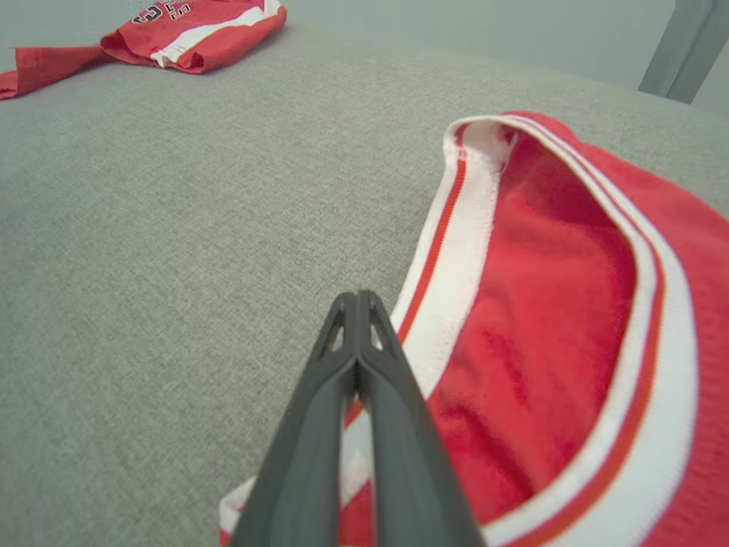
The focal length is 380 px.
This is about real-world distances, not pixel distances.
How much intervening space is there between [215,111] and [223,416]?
0.719 ft

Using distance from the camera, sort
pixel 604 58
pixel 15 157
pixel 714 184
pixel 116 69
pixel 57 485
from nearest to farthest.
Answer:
pixel 57 485
pixel 714 184
pixel 15 157
pixel 116 69
pixel 604 58

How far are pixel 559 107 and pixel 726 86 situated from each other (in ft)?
1.433

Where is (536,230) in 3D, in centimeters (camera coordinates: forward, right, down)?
(12.4, 5.6, -1.4)

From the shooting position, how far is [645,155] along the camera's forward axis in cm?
20.9

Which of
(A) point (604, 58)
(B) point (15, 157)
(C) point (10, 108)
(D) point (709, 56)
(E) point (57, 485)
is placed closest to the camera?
(E) point (57, 485)

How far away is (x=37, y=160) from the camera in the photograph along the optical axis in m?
0.235

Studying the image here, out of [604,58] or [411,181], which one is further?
[604,58]

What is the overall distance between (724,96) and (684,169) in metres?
0.461

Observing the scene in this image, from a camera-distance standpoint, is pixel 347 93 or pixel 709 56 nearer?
pixel 347 93

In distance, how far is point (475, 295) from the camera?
0.403ft

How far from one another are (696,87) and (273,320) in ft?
2.170

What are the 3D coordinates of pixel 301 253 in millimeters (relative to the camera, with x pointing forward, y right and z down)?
(162, -28, -9)

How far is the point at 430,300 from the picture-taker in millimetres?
124

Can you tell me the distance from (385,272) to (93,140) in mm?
233

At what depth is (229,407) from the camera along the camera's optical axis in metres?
0.124

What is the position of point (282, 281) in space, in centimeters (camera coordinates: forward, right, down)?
(15.3, -3.4, 0.3)

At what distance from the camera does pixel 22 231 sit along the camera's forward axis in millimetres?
191

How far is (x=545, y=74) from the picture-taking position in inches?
12.11

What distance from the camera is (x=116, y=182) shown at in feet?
0.683

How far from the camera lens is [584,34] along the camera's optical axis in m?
0.540

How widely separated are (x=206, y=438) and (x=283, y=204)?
110mm
